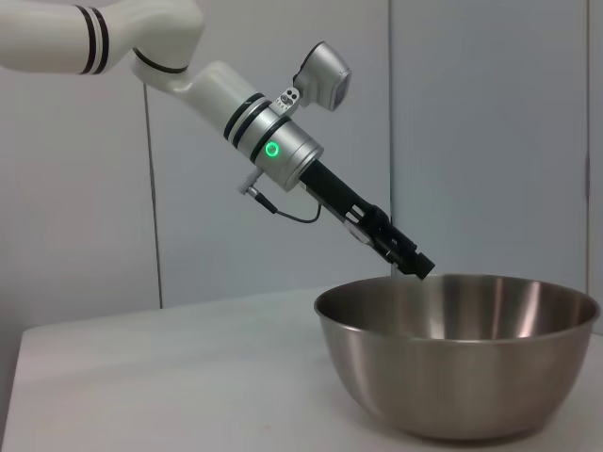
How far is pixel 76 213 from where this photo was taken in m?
0.788

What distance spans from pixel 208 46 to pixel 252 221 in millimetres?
266

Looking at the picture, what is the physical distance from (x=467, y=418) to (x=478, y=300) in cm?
15.9

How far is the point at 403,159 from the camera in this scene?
3.087ft

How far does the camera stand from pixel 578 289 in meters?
0.677

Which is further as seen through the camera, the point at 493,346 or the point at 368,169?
the point at 368,169

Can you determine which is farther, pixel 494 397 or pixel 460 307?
pixel 460 307

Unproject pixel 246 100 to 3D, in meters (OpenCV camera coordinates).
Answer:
(-0.055, -0.114, 0.510)

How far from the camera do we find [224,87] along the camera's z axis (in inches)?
20.10

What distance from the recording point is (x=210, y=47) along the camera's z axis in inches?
32.54

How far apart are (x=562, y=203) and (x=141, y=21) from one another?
1.647ft

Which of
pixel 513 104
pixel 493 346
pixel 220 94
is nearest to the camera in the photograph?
pixel 493 346

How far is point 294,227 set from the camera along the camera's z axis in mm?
917

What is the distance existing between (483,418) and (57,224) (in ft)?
2.034

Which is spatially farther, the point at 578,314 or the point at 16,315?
the point at 16,315

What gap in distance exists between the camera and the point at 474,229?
2.672 feet

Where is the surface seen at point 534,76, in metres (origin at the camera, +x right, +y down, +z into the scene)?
(0.271, -0.181, 0.690)

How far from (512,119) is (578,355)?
0.408m

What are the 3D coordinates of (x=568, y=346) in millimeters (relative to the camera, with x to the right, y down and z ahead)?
(173, 79, 383)

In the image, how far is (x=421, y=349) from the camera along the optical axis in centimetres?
37.9

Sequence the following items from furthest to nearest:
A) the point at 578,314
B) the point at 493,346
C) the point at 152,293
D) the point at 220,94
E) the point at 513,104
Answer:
the point at 152,293 > the point at 513,104 > the point at 220,94 > the point at 578,314 > the point at 493,346

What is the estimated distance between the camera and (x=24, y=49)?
429 mm

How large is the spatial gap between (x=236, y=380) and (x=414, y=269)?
20.2 centimetres
